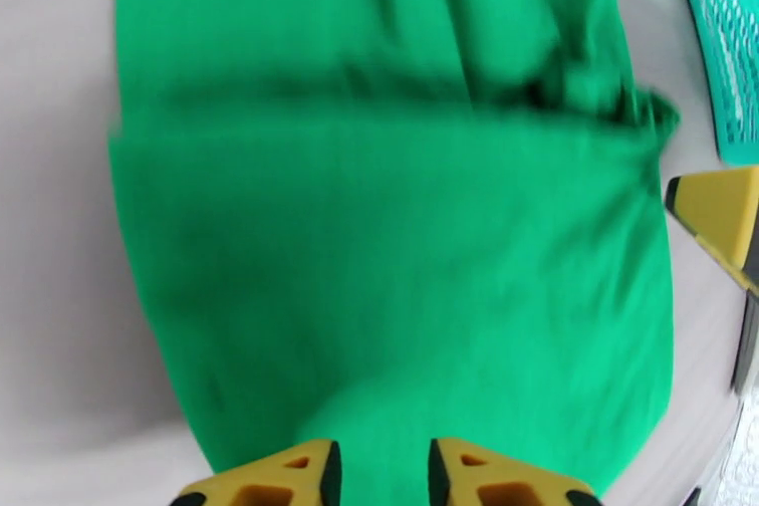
Depth aside, aligning with the shirt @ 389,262 needs a move of 0.3 cm to the right and 3.1 cm up.
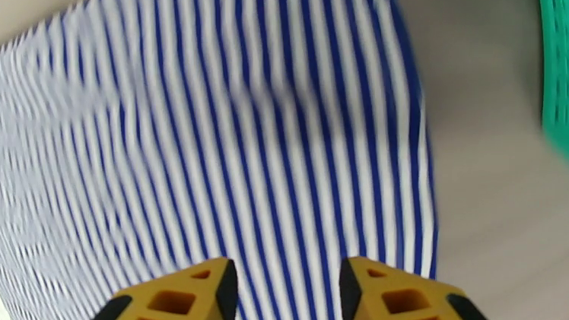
Depth aside, aligning with the striped cloth @ 242,106 needs a move of 2.5 cm to the left and 2.5 cm up.
